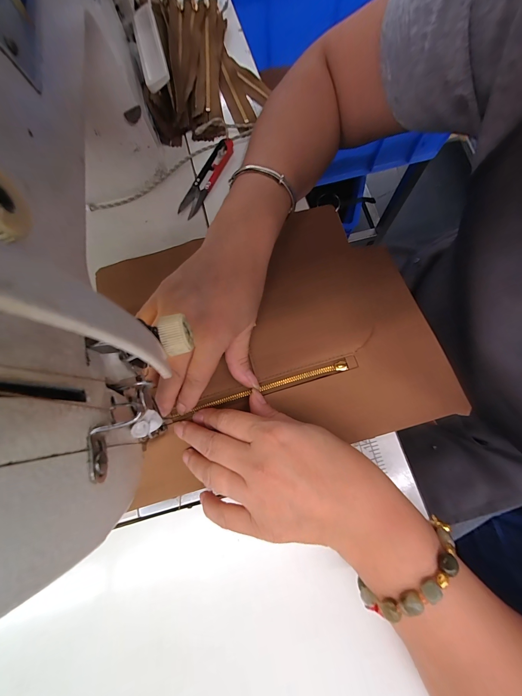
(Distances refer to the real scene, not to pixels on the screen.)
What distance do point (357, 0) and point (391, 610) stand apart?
0.958m

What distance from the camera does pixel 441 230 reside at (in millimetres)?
1178

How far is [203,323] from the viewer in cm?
19.5

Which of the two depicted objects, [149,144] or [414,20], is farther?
[149,144]

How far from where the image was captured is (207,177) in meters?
0.307

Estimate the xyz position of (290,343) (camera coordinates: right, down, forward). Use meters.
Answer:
(0.028, -0.004, 0.253)

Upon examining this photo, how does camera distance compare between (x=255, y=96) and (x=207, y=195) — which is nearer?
(x=207, y=195)

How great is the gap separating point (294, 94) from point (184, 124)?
0.136m

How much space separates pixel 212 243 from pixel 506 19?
22.5cm

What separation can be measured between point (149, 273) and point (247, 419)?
0.188m

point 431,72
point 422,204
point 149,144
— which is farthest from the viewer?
point 422,204

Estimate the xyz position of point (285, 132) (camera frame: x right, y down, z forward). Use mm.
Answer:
(22, -191, 239)

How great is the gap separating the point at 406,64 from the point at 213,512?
367mm

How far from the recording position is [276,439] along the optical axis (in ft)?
0.605

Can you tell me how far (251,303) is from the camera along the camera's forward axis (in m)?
0.215

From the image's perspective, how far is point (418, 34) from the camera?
19.5 centimetres

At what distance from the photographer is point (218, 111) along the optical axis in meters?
0.331

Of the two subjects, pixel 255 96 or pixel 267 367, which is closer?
pixel 267 367

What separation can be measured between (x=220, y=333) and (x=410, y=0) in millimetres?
276

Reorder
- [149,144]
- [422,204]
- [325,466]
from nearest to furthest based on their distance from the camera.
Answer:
1. [325,466]
2. [149,144]
3. [422,204]

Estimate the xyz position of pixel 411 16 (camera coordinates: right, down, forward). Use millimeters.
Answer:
(109, -240, 195)

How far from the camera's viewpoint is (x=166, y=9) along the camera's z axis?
34.6 cm

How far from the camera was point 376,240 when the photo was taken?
0.965 meters
